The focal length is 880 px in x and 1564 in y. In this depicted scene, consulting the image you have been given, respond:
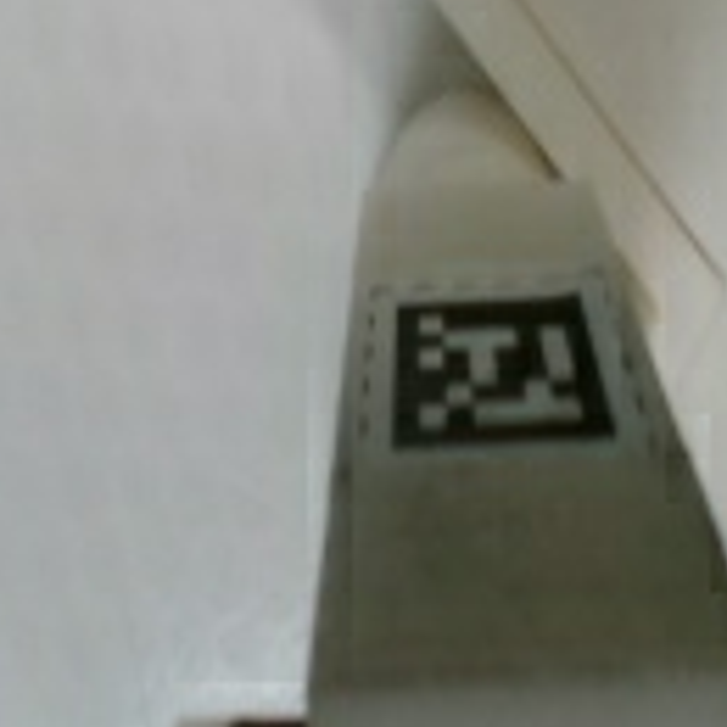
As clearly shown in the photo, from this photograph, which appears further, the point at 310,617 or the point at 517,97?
the point at 310,617

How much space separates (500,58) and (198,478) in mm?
73

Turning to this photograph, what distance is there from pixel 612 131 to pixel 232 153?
6.3cm

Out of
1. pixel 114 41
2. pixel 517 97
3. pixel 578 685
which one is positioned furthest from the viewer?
pixel 114 41

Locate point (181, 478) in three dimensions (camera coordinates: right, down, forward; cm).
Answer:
(-3.2, 1.1, 16.0)

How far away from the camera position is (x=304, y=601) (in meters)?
0.163

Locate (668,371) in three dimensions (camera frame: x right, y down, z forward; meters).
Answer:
(0.043, 0.001, 0.122)

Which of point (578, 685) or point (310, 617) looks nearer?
point (578, 685)

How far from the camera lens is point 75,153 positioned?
14.9 centimetres

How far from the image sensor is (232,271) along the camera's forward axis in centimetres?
15.1

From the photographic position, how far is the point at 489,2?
114 millimetres

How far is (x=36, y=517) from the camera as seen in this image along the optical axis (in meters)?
0.163

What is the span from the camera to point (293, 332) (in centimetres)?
15.3

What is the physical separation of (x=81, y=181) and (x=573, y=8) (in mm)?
83

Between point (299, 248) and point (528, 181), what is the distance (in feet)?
0.155

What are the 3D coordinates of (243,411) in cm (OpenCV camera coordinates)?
(-2.1, 0.5, 15.6)

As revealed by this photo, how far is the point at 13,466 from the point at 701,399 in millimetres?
115

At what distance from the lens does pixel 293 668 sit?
0.166m

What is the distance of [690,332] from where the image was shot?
0.120 metres

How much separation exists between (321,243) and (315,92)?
14mm

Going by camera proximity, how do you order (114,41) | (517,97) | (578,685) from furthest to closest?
(114,41) > (517,97) > (578,685)

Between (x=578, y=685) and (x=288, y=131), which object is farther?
(x=288, y=131)

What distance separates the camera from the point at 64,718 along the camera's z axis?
17.1cm
